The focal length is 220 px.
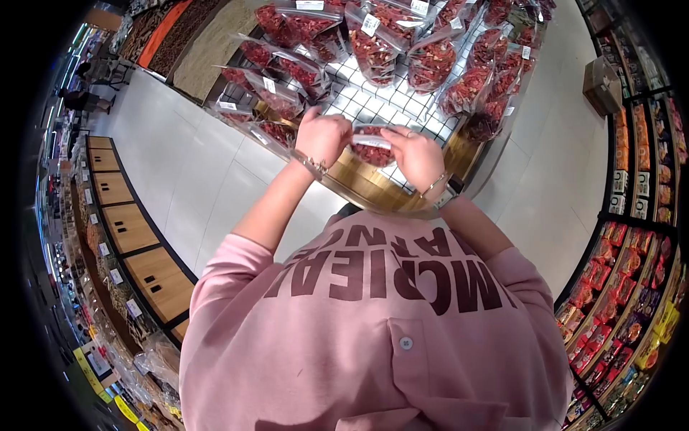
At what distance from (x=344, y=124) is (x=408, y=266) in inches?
8.62

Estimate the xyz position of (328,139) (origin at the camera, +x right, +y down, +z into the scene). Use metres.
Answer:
(-0.043, -0.106, 0.301)

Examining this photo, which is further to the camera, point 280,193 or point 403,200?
point 403,200

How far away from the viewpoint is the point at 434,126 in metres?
0.513

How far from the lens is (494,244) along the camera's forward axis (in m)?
0.284

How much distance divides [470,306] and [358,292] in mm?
110

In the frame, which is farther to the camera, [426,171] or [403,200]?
[403,200]

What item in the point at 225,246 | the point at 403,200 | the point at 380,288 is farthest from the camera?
the point at 403,200

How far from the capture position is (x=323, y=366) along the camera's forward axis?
0.445 ft

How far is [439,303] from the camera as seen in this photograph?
19.2 centimetres

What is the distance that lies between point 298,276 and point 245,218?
163 mm

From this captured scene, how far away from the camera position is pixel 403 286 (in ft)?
0.607

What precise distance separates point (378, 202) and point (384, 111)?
0.259m

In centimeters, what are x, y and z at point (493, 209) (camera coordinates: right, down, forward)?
(91.6, -2.9, 130.6)

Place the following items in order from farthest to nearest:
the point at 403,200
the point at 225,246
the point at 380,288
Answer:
the point at 403,200
the point at 225,246
the point at 380,288

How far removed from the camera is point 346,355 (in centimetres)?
14.4

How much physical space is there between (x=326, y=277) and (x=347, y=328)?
0.052 meters

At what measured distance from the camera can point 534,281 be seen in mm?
225

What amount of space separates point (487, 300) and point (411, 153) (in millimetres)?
218

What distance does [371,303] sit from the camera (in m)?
0.177

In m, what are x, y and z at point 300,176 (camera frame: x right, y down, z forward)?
(-0.082, -0.053, 0.304)

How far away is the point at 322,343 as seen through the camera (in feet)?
0.494
